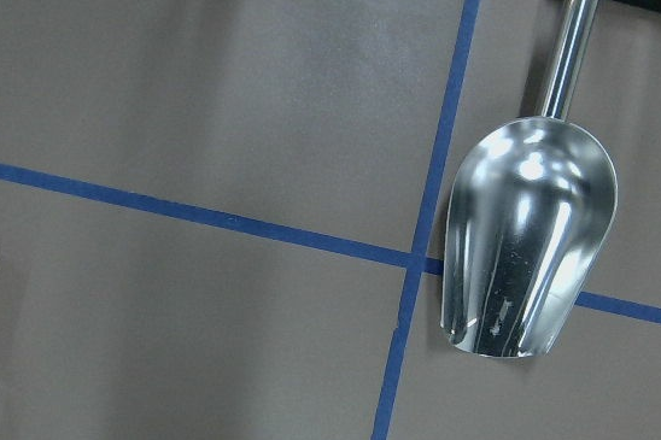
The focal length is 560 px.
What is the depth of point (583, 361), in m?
0.362
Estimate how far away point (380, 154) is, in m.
0.362
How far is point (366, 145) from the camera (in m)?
0.362
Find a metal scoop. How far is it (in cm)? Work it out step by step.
Pixel: (533, 191)
Opposite edges: (481, 141), (616, 205)
Size in pixels = √((616 − 481)² + (205 − 141)²) = 149 px
True size ≈ 8.5 cm
Distance from the camera = focal length × true size ÷ size in pixels = 560 × 8.5 ÷ 149 = 31.9 cm
